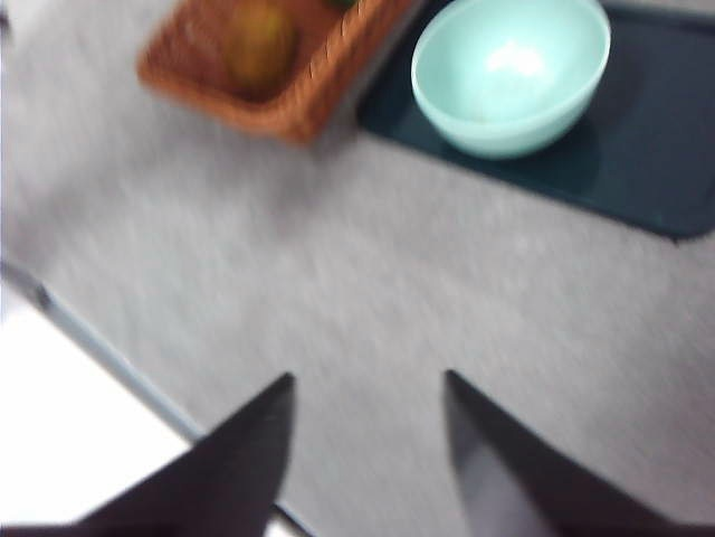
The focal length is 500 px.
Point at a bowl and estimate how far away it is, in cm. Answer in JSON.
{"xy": [509, 71], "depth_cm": 37.0}
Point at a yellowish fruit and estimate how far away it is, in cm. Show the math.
Location: (259, 41)
Edge pixels: (225, 39), (293, 58)
Size in the image = √((293 - 225)² + (58 - 39)²) = 71 px
Actual size ≈ 5.7 cm
Distance = focal length · actual size / size in the image = 500 · 5.7 / 71 = 40.1 cm
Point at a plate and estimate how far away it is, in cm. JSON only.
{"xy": [654, 144], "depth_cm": 32.0}
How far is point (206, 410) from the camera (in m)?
0.353
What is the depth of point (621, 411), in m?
0.270
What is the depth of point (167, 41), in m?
0.454
